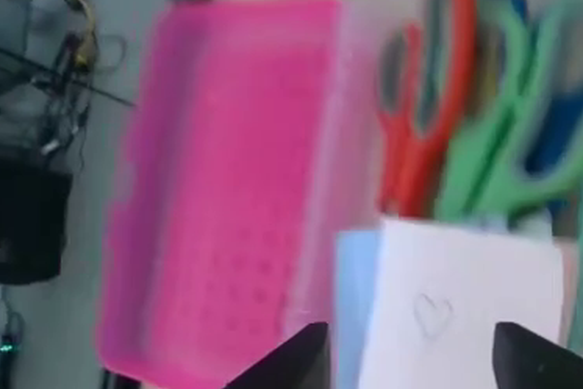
Am I, at my fingertips, closer than 0.2 m to the pale notepad @ x=463, y=278? (yes/no) Yes
How far does the blue notepad @ x=355, y=241 sit to either side of the jaws? Answer in a sentence. The arm's lateral step to align the jaws with the blue notepad @ x=355, y=241 is 0.016 m to the left.
What up/down adjustment of the end effector, in its own frame, centers it on the scissors @ x=429, y=53? Answer in a sentence. The gripper's vertical error to the scissors @ x=429, y=53, expressed in its own frame, is 0.064 m up.
The scissors @ x=429, y=53, left or right of the fingertips, and how much? Answer in a sentence. The lateral move that lines the hand up with the scissors @ x=429, y=53 is 0.014 m to the right.
Looking down the gripper's axis, how far ahead of the tips is the blue notepad @ x=355, y=241? Answer in a sentence. Looking down the gripper's axis, the fingertips are behind the blue notepad @ x=355, y=241 by 0.114 m.
How far in front of the end effector tip, along its axis, is the scissors @ x=429, y=53? Answer in a sentence. Along the tool axis, the scissors @ x=429, y=53 sit beyond the tool tip by 0.125 m.
